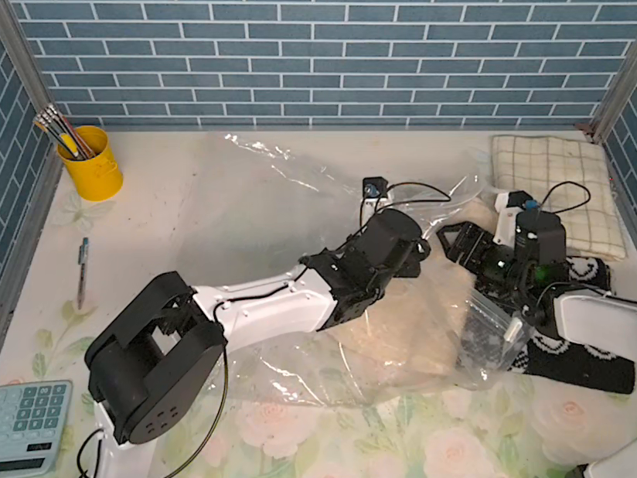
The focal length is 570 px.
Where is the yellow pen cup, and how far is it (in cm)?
(97, 176), 105.3 cm
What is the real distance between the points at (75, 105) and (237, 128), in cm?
35.0
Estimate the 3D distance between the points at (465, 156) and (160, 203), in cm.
63.0
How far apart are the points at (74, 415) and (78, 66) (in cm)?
65.6
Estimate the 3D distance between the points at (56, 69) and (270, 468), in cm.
84.6
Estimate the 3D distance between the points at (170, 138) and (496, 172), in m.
0.682
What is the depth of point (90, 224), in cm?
107.7
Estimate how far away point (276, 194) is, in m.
1.100
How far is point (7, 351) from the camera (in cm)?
92.3
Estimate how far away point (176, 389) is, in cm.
47.8
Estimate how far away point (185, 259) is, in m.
1.005
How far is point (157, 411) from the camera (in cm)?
47.7
